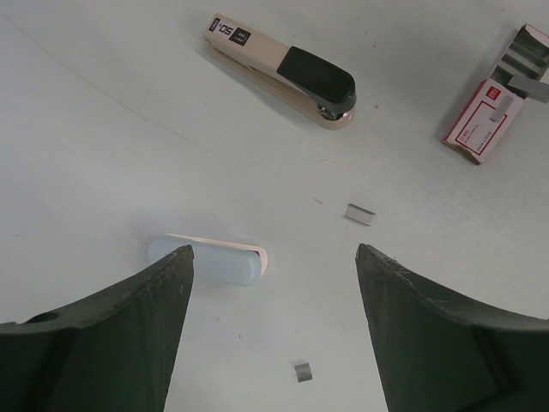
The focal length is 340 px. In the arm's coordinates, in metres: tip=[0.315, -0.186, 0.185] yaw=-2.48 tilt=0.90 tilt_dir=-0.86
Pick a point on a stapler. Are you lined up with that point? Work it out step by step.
Stapler: pixel (319, 89)
Going straight down, the gripper lands at: (289, 229)
Offset right in the image ≈ 0.028 m
Offset up in the image ≈ 0.111 m
Image right, in the arm's axes = (cos(yaw), sin(yaw)) = (cos(-2.48), sin(-2.48)) = (-0.789, -0.614)
Image up, in the arm's axes = (-sin(yaw), cos(yaw)) = (0.614, -0.789)
Move = offset right × image right + offset up × image up = 0.028 × (-0.789, -0.614) + 0.111 × (0.614, -0.789) = (0.046, -0.105) m
New position = tip + move = (0.315, -0.186) + (0.046, -0.105) = (0.361, -0.291) m
Distance to move = √(0.046² + (-0.105)²) = 0.115 m
Lined up (within 0.02 m)? 0.115 ≥ 0.02, so no
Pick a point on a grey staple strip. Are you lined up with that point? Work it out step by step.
Grey staple strip: pixel (508, 100)
Going straight down, the gripper lands at: (289, 229)
Offset right in the image ≈ 0.197 m
Offset up in the image ≈ 0.113 m
Image right, in the arm's axes = (cos(yaw), sin(yaw)) = (cos(-2.48), sin(-2.48)) = (-0.789, -0.614)
Image up, in the arm's axes = (-sin(yaw), cos(yaw)) = (0.614, -0.789)
Move = offset right × image right + offset up × image up = 0.197 × (-0.789, -0.614) + 0.113 × (0.614, -0.789) = (-0.086, -0.210) m
New position = tip + move = (0.315, -0.186) + (-0.086, -0.210) = (0.229, -0.396) m
Distance to move = √((-0.086)² + (-0.210)²) = 0.227 m
Lined up (within 0.02 m)? 0.227 ≥ 0.02, so no
